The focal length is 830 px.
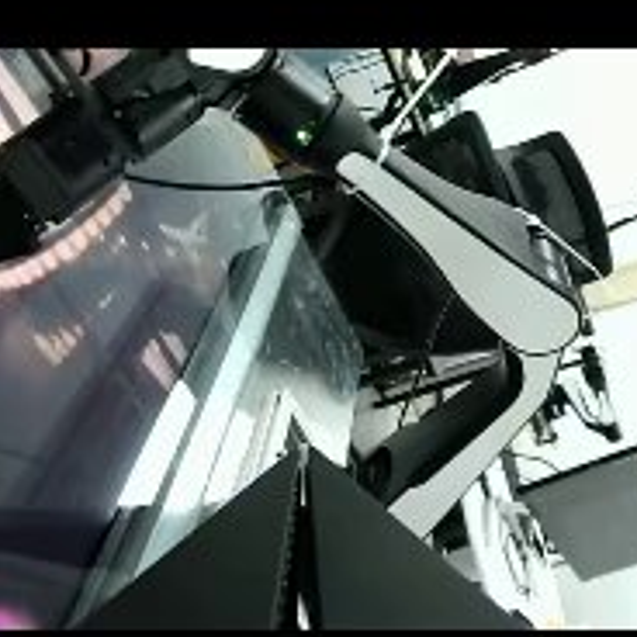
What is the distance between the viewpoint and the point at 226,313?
0.91 meters

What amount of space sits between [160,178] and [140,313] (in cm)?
18.3

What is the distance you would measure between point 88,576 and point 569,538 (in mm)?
1518

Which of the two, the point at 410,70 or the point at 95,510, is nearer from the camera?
the point at 95,510

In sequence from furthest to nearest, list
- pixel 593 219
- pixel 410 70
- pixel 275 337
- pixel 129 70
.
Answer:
pixel 410 70, pixel 593 219, pixel 275 337, pixel 129 70

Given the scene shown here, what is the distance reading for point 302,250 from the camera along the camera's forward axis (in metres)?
1.22

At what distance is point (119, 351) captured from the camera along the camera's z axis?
702mm

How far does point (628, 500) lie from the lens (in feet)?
5.90

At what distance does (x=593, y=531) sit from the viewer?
6.107ft

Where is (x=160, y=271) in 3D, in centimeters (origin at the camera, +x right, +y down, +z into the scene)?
(-15.4, -4.6, 81.2)

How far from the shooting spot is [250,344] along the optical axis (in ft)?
3.05

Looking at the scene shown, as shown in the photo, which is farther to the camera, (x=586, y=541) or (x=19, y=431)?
(x=586, y=541)

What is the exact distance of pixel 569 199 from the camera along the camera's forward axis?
1.66 m

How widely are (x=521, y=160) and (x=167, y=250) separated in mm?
1041

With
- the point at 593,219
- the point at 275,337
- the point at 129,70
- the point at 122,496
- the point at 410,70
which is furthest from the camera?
the point at 410,70

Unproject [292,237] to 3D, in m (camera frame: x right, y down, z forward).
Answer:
(-0.037, -0.115, 1.185)

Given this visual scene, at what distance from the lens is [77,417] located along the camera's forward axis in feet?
2.03

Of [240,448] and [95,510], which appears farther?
[240,448]

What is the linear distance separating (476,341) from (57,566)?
1362 millimetres

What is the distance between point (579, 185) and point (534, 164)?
97mm

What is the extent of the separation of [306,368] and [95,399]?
46.0cm

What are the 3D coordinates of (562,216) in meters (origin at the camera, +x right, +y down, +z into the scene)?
(0.484, -0.203, 1.673)

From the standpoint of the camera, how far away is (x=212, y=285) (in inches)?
35.78
